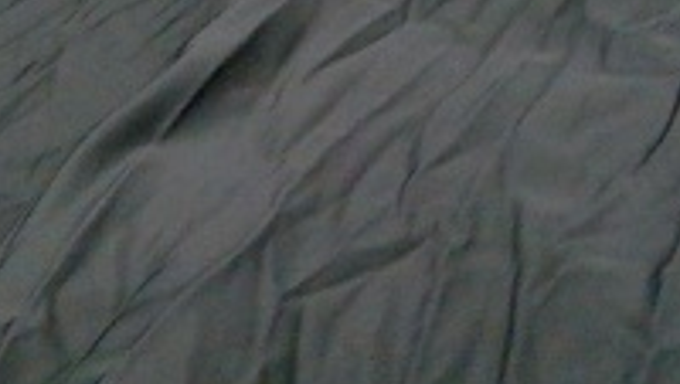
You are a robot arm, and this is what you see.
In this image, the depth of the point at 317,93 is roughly 25.1 cm.
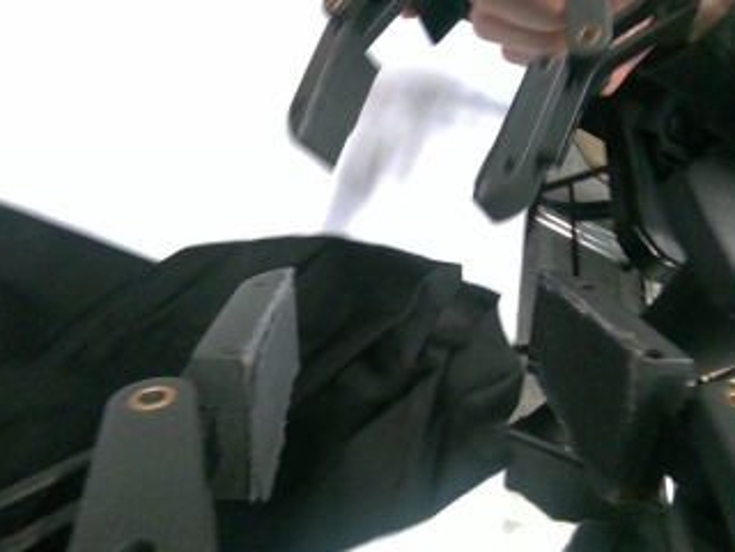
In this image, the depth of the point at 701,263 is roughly 22.4 cm.
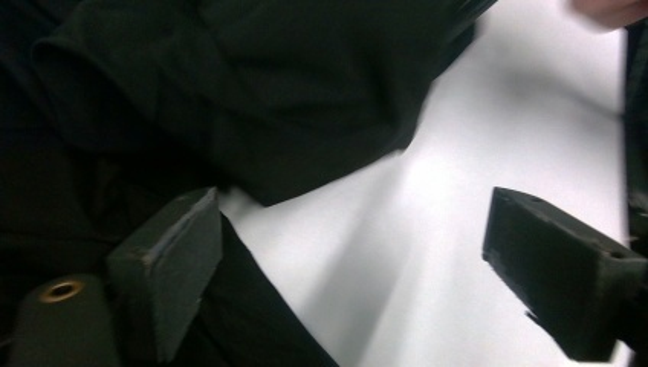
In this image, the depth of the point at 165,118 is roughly 12.7 cm.
